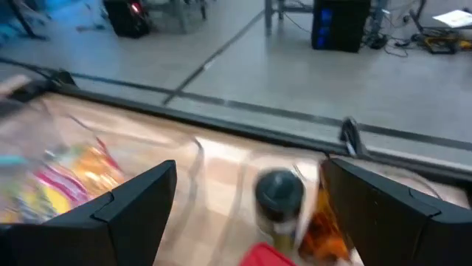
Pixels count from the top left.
how far left or right do the fingers have to go to be in line with the orange wrapper located at x=324, y=229
Use inches. Positive means right.

2.9

For alignment with the dark cap located at x=279, y=193, is a left correction of the hand required? Yes or no?

no

how much further forward from the fingertips to the dark cap located at x=279, y=193
Use inches.

3.1

